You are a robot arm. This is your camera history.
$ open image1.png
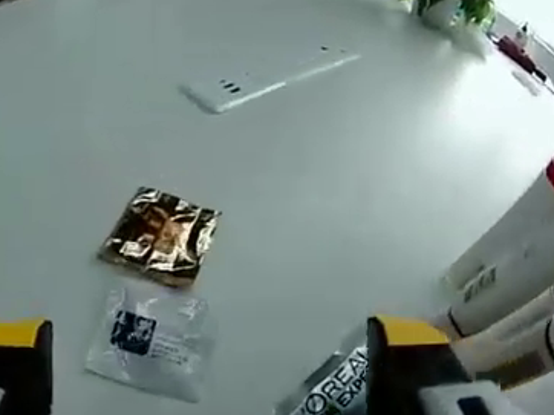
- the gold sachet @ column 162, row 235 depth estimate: 0.194 meters
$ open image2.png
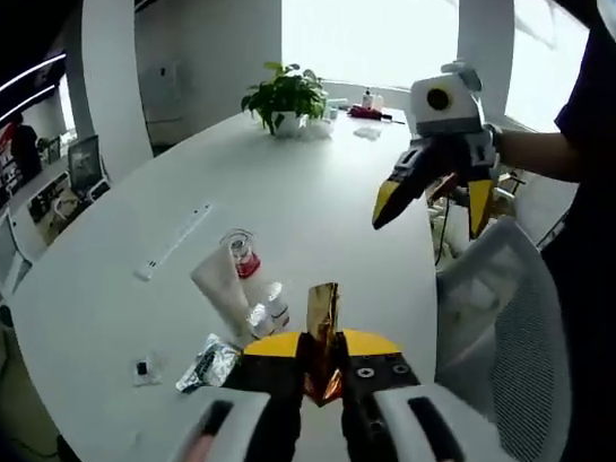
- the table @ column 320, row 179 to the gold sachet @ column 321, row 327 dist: 0.649 meters
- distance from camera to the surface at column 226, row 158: 0.869 meters
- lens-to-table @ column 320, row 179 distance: 0.724 meters
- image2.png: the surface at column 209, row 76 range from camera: 2.244 meters
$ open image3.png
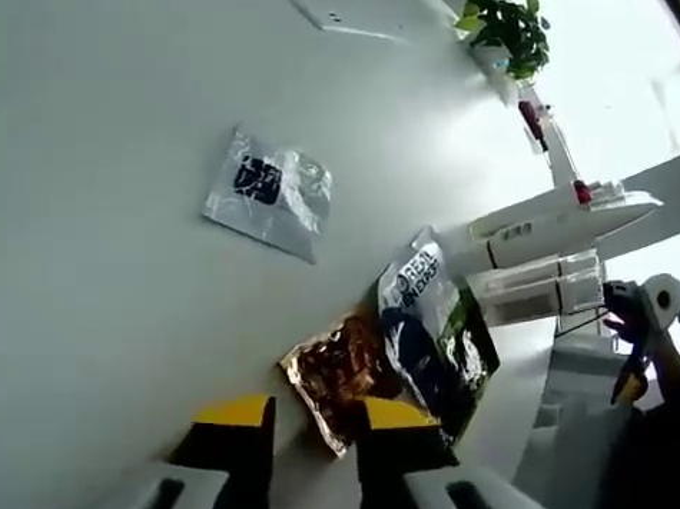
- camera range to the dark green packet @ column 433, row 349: 0.190 meters
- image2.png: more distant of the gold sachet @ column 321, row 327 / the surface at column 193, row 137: the surface at column 193, row 137
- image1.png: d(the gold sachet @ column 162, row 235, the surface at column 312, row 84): 0.252 meters
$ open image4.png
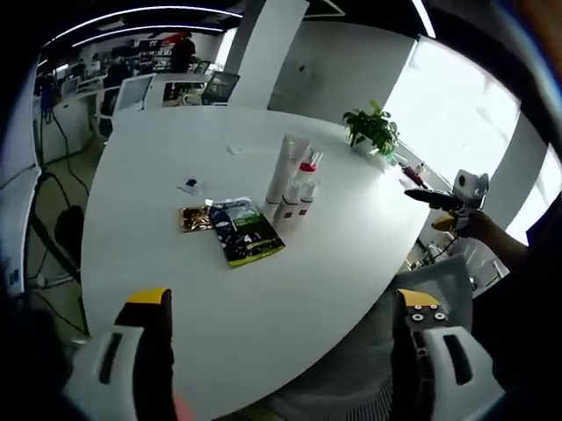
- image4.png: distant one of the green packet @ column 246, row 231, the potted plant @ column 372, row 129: the potted plant
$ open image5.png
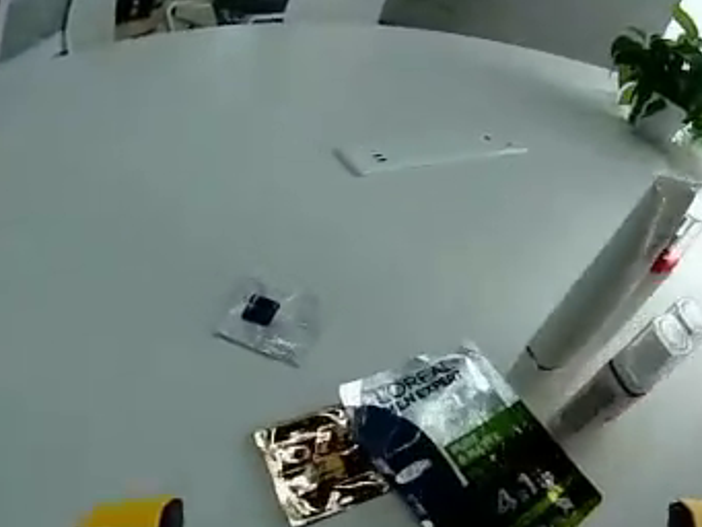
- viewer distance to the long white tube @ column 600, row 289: 0.211 meters
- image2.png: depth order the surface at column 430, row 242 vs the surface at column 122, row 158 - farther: the surface at column 122, row 158
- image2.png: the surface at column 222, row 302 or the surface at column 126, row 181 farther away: the surface at column 126, row 181
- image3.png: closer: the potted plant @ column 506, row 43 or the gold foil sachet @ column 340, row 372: the gold foil sachet
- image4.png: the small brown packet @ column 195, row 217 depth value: 0.337 meters
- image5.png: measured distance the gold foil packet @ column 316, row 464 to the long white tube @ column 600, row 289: 0.188 meters
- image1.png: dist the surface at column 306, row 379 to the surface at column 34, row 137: 0.279 meters
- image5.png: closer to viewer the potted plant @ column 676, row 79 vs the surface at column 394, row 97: the surface at column 394, row 97
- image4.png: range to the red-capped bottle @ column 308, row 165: 0.367 meters
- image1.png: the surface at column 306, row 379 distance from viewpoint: 0.163 meters
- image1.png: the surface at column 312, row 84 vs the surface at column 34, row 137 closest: the surface at column 34, row 137
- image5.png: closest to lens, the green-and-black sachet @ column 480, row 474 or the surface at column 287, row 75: the green-and-black sachet @ column 480, row 474
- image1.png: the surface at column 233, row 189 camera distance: 0.232 meters
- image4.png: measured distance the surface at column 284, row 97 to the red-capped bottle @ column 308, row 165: 3.595 meters
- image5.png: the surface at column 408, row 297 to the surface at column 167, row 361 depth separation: 0.072 meters
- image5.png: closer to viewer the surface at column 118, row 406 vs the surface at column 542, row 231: the surface at column 118, row 406
